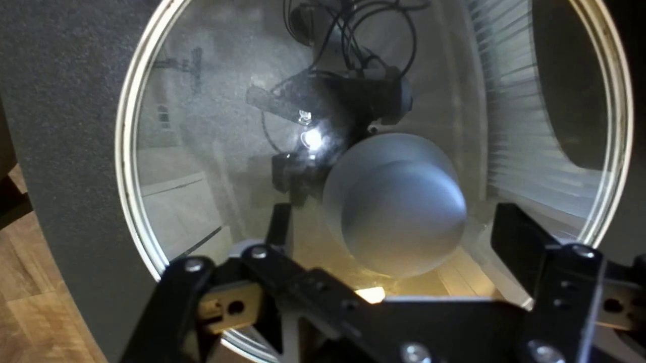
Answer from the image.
Q: depth of the spot at <25, 114>
No need to be exact. Tell me briefly.
A: The distance between the lens and the spot at <25, 114> is 19 centimeters.
Q: From where the camera is, is the spot at <75, 322> the more distant one compared to the lid near <227, 125>?
A: yep
Q: what is distance of the spot at <165, 62> to the camera
No need to be exact. Tell me briefly.
A: Relative to the camera, the spot at <165, 62> sits at a depth of 19 centimeters.
Q: Checking: how far is the lid near <227, 125> from the spot at <165, 62>? No need to be exact. Tell me briefly.
A: Straight-line distance, the lid near <227, 125> to the spot at <165, 62>: 4 centimeters.
